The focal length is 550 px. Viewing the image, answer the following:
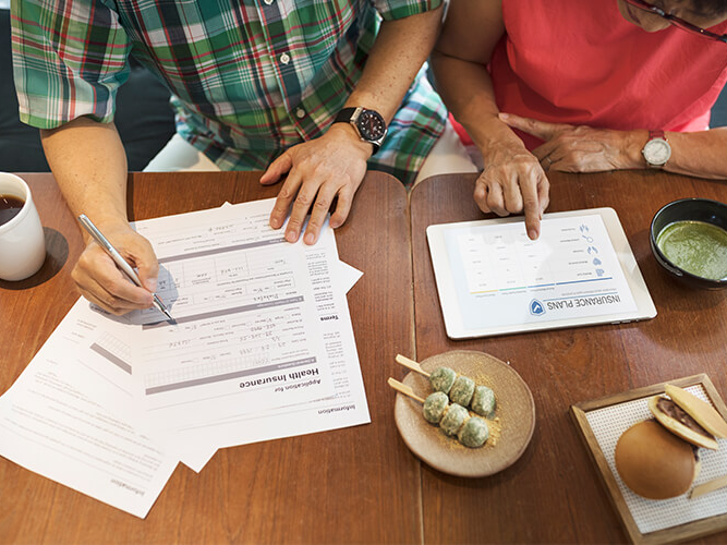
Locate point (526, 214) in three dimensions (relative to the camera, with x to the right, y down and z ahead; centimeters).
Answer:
(30, -11, 99)

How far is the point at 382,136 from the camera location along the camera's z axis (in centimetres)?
117

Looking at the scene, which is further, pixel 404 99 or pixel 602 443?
pixel 404 99

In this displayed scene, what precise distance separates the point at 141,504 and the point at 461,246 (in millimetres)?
638

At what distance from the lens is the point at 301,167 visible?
105 cm

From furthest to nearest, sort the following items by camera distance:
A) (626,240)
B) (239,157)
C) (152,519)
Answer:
(239,157), (626,240), (152,519)

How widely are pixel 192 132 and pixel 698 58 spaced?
115 cm

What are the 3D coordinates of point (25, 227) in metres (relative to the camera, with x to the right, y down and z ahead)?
(-0.56, -0.07, 0.90)

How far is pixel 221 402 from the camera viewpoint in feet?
2.66

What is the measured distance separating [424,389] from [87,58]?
0.86 m

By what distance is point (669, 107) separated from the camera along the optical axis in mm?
1161

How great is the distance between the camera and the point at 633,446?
0.70m

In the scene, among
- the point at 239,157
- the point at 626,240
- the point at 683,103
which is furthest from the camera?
the point at 239,157

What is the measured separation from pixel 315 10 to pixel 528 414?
86cm

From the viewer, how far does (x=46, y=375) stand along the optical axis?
0.85m

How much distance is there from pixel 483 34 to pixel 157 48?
0.69 metres

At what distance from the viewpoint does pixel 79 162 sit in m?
1.03

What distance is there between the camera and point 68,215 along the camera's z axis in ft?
3.43

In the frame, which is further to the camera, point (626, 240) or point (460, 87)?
point (460, 87)

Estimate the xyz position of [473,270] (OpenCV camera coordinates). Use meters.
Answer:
(0.19, 0.00, 0.94)

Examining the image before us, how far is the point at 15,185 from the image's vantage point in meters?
0.93

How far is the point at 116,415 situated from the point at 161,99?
1322 mm

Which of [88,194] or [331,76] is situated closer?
[88,194]
